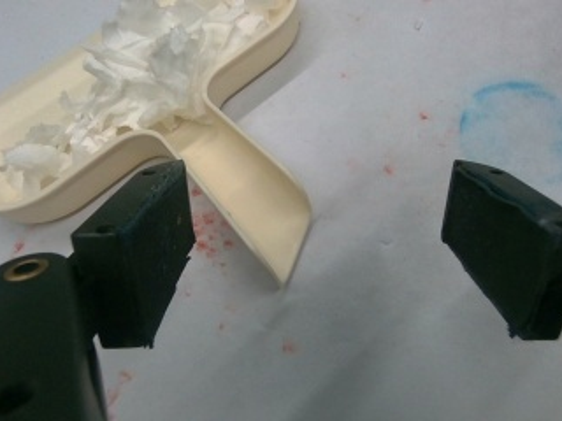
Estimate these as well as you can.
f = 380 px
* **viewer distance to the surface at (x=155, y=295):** 8.7 centimeters
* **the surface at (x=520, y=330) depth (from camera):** 7.9 centimeters
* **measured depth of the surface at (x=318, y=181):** 15.0 centimeters
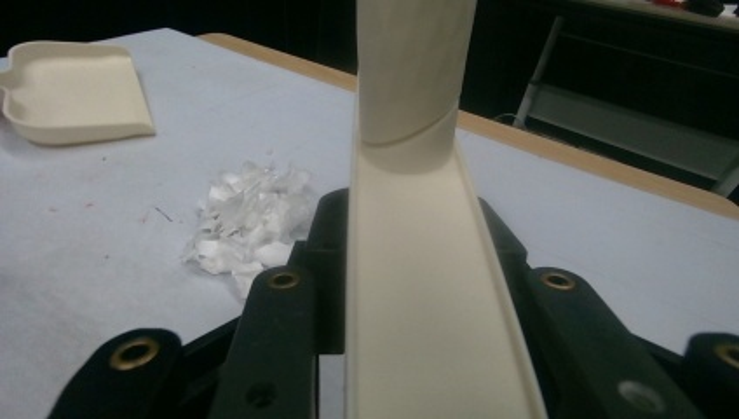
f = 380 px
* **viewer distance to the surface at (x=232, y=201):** 28.5 centimeters
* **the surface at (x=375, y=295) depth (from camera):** 7.3 centimeters
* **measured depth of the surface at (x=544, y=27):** 143.1 centimeters
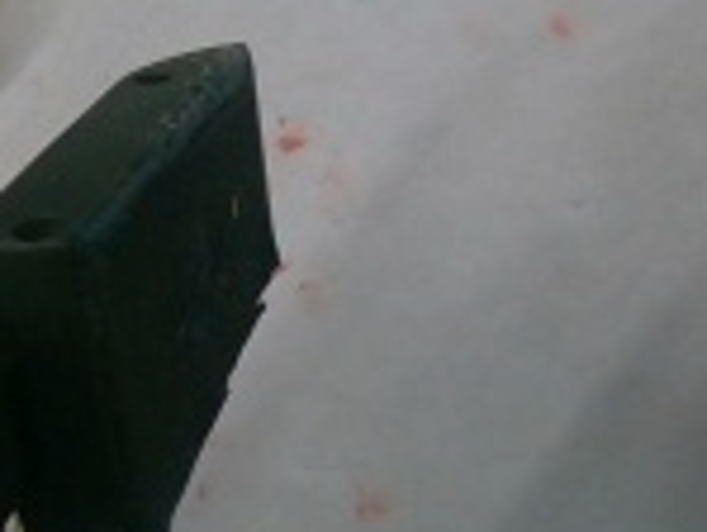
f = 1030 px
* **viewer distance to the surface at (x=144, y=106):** 9.9 centimeters
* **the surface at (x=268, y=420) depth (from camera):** 14.9 centimeters
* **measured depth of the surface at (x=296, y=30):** 17.4 centimeters
